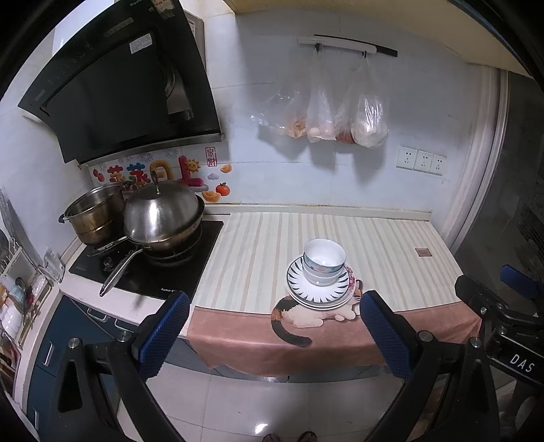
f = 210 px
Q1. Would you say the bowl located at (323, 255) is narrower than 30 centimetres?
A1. yes

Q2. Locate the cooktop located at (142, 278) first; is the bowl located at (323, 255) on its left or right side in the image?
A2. right

